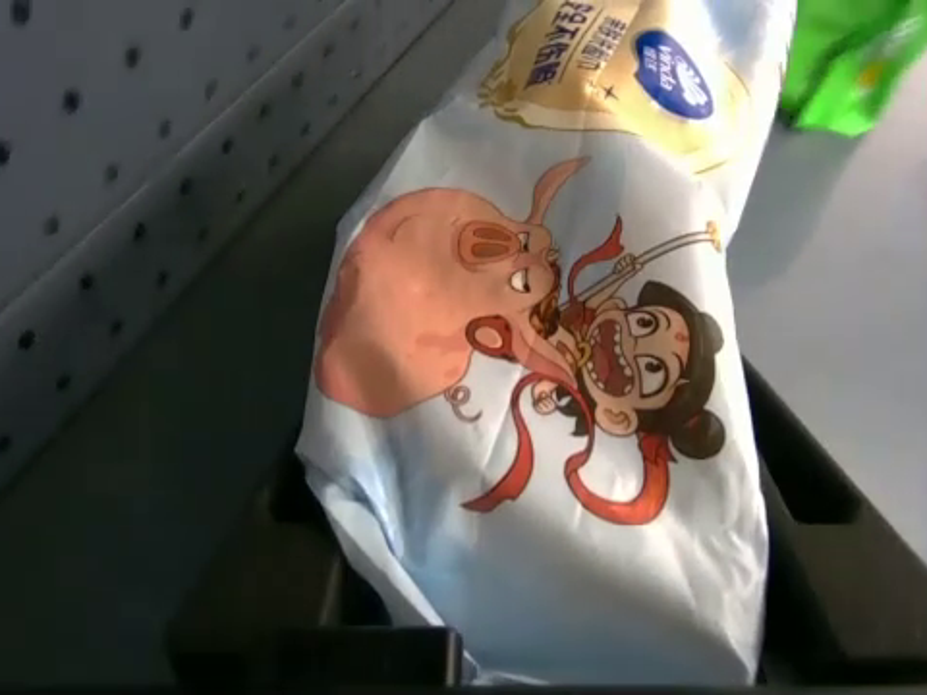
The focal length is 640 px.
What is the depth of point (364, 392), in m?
0.101
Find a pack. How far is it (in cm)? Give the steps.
Pixel: (568, 367)
Opposite edges: (319, 325), (736, 346)
Apparent size = sqrt((736 - 319)**2 + (346 - 325)**2) = 418 px
Actual size ~ 6.8 cm
Depth = focal length * actual size / apparent size = 640 * 6.8 / 418 = 10.4 cm
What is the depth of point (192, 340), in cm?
23.9
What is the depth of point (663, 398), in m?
0.095
